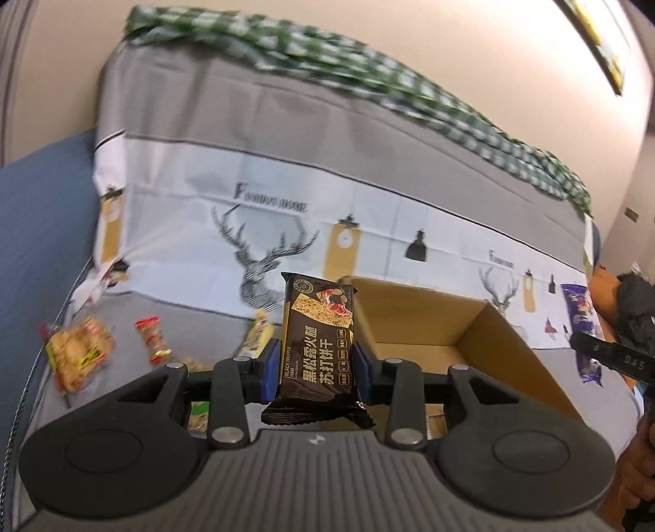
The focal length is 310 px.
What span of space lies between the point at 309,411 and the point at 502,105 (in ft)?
3.38

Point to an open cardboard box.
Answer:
[471, 327]

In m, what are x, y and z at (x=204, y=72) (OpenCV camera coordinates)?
(-0.194, -0.341, 0.405)

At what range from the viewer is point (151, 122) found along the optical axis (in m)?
0.40

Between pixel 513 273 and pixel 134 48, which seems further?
pixel 513 273

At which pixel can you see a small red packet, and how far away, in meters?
(154, 342), 0.312 meters

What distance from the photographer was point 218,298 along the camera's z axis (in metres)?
0.43

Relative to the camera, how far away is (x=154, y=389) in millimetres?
77

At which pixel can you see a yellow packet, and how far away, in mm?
[256,340], 365 mm

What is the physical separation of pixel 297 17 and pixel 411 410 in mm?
775

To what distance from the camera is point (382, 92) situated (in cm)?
50.6

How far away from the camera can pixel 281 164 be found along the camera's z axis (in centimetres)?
50.4

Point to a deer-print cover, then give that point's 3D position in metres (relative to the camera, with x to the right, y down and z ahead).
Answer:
[266,229], at (-0.091, -0.077, 0.525)

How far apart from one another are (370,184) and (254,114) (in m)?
0.25

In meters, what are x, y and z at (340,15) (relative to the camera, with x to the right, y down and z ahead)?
(0.052, -0.620, 0.533)

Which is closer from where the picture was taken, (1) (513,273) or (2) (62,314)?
(2) (62,314)

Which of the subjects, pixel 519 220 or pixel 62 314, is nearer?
pixel 62 314

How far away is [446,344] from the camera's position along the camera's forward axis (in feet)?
1.59

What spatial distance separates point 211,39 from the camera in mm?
366

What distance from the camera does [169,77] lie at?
38.6 centimetres

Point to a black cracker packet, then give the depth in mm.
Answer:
(318, 340), 150 mm

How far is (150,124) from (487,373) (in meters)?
0.69
